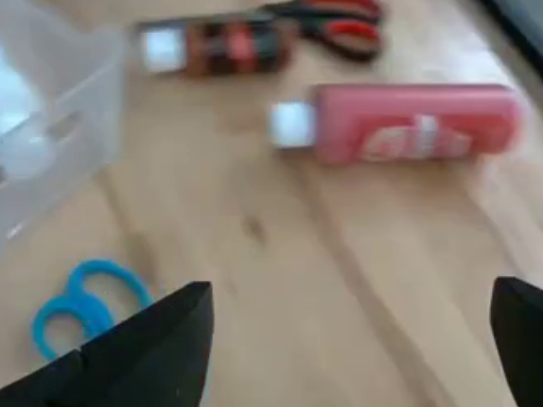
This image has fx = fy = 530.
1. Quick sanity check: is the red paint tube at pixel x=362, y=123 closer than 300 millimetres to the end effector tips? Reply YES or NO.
YES.
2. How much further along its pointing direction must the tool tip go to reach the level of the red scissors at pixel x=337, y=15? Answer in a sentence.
For the fingertips to be even with the red scissors at pixel x=337, y=15, the arm must advance 35.1 centimetres.
